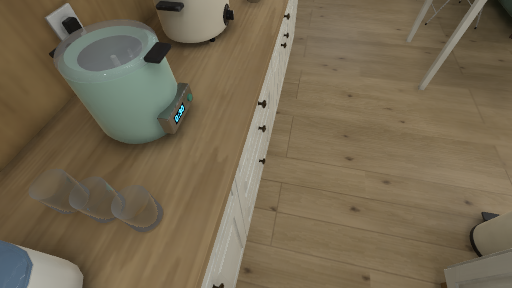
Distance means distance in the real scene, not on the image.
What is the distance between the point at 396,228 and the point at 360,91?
1119mm

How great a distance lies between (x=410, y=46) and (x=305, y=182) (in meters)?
1.89

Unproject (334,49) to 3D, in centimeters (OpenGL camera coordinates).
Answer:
(76.9, 92.5, -233.9)

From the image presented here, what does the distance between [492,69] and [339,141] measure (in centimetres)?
168.3

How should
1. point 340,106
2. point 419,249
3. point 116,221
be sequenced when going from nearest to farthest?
point 116,221
point 419,249
point 340,106

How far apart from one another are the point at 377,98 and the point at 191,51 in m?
1.63

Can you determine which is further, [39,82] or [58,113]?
[58,113]

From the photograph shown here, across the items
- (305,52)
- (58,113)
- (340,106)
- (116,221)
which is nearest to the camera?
(116,221)

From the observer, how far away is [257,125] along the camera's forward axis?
0.93 meters

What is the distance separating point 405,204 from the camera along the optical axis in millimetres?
1404

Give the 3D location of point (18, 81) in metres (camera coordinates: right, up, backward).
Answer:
(-0.557, 0.147, -0.560)

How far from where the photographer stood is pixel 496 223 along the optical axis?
3.775 feet

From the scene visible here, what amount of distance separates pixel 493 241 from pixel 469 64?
1.75 metres

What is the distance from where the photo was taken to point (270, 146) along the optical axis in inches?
65.81

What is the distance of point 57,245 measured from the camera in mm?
456

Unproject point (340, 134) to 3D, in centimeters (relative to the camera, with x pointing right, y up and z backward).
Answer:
(60.8, 6.8, -172.0)

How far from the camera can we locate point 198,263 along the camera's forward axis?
43.2 centimetres

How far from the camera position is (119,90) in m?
0.46

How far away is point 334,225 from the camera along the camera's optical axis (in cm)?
134.2

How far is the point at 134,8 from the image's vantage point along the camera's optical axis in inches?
34.85

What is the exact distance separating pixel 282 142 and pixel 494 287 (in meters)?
1.19

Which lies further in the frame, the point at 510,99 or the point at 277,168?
the point at 510,99

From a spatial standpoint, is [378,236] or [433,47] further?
[433,47]
